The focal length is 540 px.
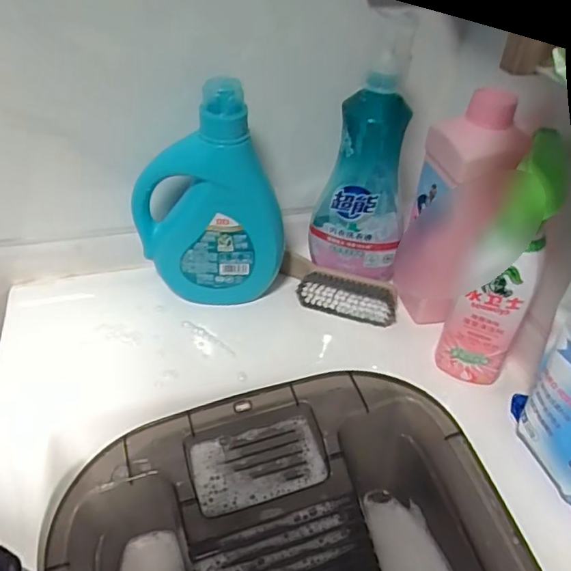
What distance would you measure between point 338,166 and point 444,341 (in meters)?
0.21

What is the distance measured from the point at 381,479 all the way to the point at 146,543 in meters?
0.22

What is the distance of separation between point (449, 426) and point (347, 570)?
0.453ft

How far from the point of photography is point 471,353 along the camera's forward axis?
511mm

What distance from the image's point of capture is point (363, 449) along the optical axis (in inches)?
20.00

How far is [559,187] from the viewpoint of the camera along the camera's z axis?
1.309 ft

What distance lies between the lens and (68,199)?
67.9 cm

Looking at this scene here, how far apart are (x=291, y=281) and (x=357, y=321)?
0.10m

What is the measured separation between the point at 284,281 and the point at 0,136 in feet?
1.11

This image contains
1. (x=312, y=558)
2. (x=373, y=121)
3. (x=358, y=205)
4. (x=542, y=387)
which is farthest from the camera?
(x=358, y=205)

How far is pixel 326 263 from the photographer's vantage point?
62.3 cm

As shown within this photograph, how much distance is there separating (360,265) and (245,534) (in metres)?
0.31

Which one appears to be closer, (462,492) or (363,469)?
(462,492)

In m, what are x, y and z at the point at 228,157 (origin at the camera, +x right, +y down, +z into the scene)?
(-0.054, -0.121, 0.507)

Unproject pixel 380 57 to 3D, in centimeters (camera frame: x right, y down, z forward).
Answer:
(8.6, -20.7, 48.8)

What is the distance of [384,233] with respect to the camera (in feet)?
1.90

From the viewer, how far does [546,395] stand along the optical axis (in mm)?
446

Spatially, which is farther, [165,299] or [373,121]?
[165,299]

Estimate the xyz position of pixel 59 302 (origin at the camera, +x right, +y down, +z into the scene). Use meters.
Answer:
(-0.264, 0.020, 0.629)

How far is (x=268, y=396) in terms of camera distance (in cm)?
47.4

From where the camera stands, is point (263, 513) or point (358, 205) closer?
point (263, 513)

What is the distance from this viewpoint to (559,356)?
43.8 centimetres

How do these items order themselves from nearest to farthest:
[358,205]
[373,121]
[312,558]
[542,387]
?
[312,558] → [542,387] → [373,121] → [358,205]
